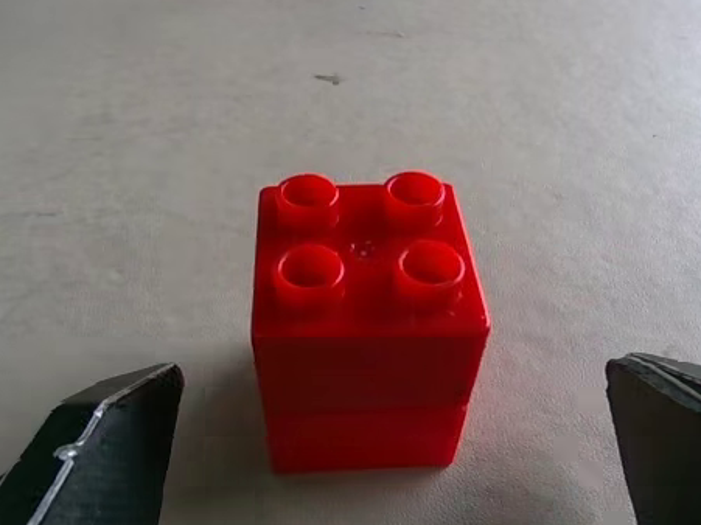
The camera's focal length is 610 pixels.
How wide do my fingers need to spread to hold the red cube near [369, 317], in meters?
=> 0.032 m
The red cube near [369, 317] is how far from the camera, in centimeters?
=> 8.4 cm
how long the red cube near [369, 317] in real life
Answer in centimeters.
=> 4.8 cm
